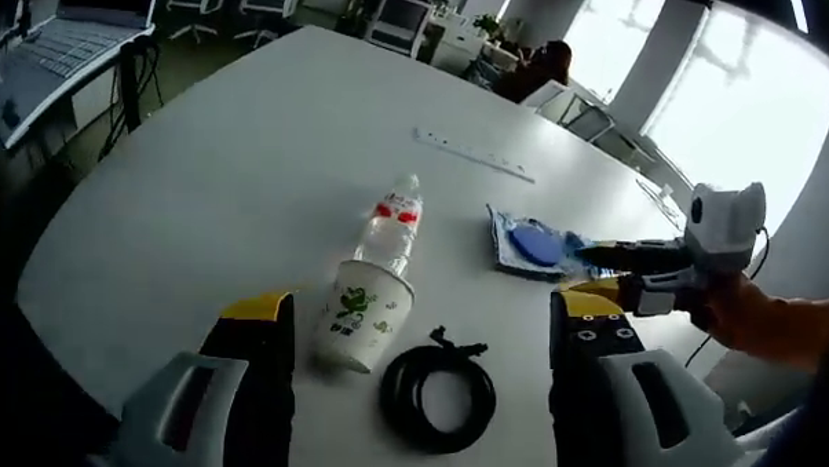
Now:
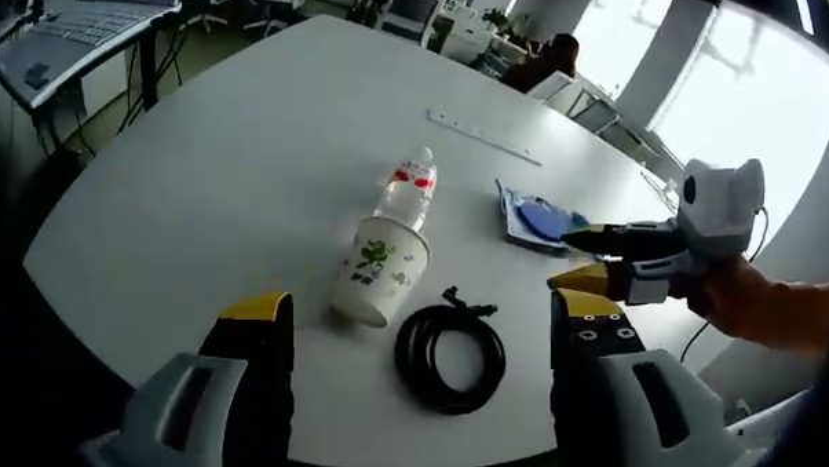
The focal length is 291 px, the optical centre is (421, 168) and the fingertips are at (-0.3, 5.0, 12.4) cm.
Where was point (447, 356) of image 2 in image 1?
[435, 398]
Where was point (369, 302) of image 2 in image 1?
[350, 353]
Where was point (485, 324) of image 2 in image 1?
[475, 364]
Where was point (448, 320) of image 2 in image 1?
[435, 361]
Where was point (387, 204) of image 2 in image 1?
[370, 240]
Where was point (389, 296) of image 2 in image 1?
[370, 346]
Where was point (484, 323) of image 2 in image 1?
[473, 362]
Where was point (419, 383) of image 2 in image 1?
[405, 425]
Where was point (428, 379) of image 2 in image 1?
[415, 421]
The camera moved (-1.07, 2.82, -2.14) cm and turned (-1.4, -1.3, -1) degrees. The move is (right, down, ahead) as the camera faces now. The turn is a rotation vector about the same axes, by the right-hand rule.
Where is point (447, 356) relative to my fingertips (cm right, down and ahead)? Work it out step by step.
Match in image 1: (435, 398)
Lens distortion: too large to triangulate
Estimated depth ≈ 22.9 cm
Right of the camera ≈ 2.4 cm
Down from the camera ≈ 17.5 cm
Offset = (right, down, depth) - fingertips = (2.4, 17.5, 22.9) - (-0.3, 5.0, 12.4) = (2.7, 12.5, 10.5) cm
Would closing now pinch that exact spot? no
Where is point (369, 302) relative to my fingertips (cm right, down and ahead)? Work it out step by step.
Match in image 1: (350, 353)
Lens distortion: too large to triangulate
Estimated depth ≈ 19.6 cm
Right of the camera ≈ -3.9 cm
Down from the camera ≈ 9.9 cm
Offset = (right, down, depth) - fingertips = (-3.9, 9.9, 19.6) - (-0.3, 5.0, 12.4) = (-3.6, 4.9, 7.2) cm
Would closing now pinch that exact spot? no
